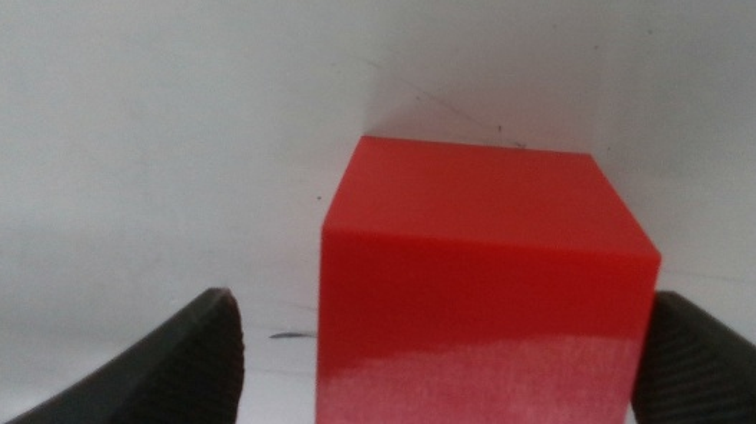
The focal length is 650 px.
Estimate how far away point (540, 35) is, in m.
0.142
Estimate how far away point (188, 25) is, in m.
0.147
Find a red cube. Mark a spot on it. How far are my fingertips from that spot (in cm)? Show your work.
Where the fingertips would meet: at (437, 337), depth ≈ 11.9 cm
Red cube: at (485, 265), depth ≈ 10.2 cm
Forward = object depth − fingertip depth = 10.2 − 11.9 = -1.7 cm
Right of the fingertips ≈ 0.7 cm
Down from the fingertips ≈ -1.6 cm
Straight-line distance = √(forward² + right² + down²) = √((-1.7)² + 0.7² + (-1.6)²) = 2.4 cm
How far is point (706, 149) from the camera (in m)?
0.148
